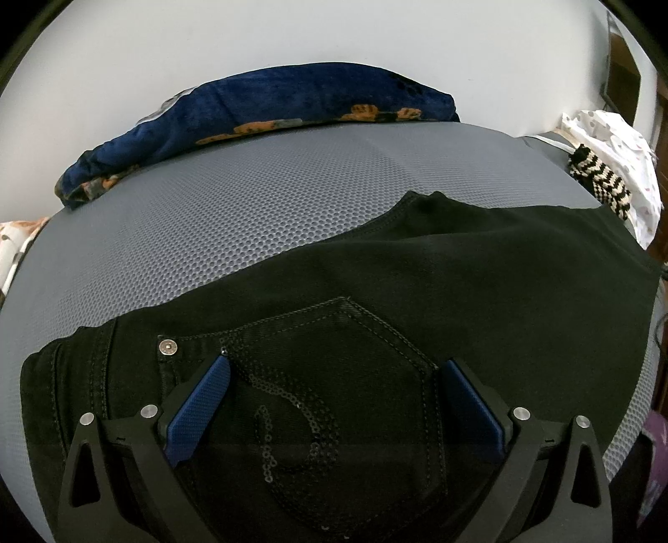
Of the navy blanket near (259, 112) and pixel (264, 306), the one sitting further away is the navy blanket near (259, 112).
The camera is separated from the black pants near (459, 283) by 13.9 centimetres.
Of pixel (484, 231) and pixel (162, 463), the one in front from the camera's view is pixel (162, 463).
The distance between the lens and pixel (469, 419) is 7.6 centimetres.
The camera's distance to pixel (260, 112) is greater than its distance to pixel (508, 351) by 21.8 centimetres.
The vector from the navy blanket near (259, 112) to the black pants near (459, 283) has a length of 38.3 centimetres.
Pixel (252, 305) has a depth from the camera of 13.2 centimetres.
